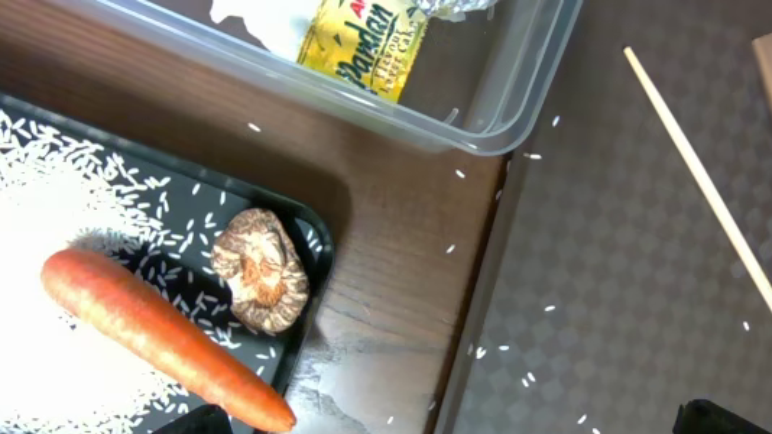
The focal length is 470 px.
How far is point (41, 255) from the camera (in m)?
0.231
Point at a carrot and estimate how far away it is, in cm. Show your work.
Position in the image: (99, 291)
Edges: (49, 259), (295, 419)
Size in the image = sqrt((295 - 49)^2 + (419 - 259)^2) = 293 px
Real size: about 13.2 cm
Depth = focal length * real size / size in the image = 470 * 13.2 / 293 = 21.2 cm
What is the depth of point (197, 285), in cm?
24.5
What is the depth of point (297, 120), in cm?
25.4
